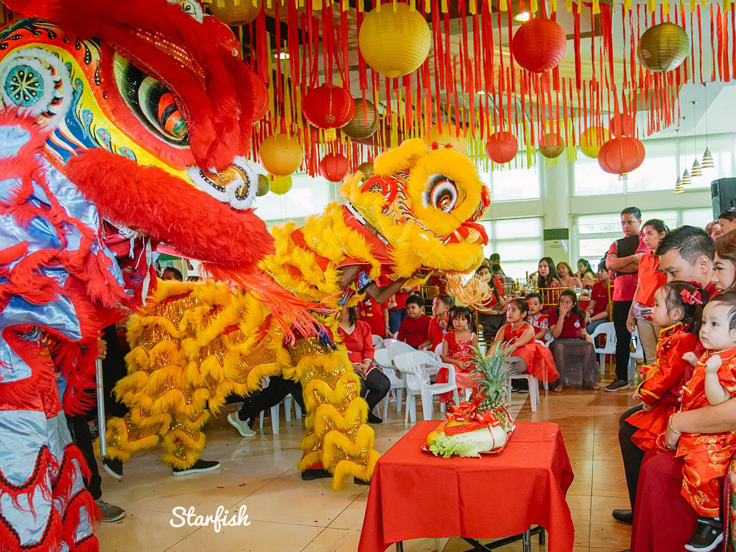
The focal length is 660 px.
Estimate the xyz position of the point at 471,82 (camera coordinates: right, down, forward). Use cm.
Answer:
(84, -153, 539)

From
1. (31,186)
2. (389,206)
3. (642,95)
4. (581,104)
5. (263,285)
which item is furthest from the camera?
(642,95)

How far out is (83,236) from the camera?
5.20ft

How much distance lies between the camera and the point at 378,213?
10.9 feet

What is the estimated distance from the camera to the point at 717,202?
620 cm

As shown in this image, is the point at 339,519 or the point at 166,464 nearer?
the point at 339,519

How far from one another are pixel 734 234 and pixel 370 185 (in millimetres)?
1824

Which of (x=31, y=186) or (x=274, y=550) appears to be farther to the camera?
(x=274, y=550)

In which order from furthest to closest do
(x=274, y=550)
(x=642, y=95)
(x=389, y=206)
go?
(x=642, y=95) > (x=389, y=206) > (x=274, y=550)

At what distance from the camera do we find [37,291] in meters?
1.50

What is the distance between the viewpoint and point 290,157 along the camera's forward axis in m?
6.15

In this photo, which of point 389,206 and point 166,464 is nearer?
point 389,206

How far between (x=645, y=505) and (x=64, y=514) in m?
1.58

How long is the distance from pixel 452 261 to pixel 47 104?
6.62 ft

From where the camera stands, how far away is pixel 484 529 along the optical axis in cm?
211

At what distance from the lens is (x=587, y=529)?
2749 mm

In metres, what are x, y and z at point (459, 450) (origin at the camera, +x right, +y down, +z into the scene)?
(0.31, 0.60, 2.21)

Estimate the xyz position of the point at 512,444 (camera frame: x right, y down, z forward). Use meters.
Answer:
(0.53, 0.62, 2.36)

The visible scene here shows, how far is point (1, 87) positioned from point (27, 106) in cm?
8

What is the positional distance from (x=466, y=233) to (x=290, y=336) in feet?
3.47

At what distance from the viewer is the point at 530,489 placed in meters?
2.09

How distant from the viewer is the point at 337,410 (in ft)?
11.3

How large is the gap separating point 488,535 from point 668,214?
14.5 m
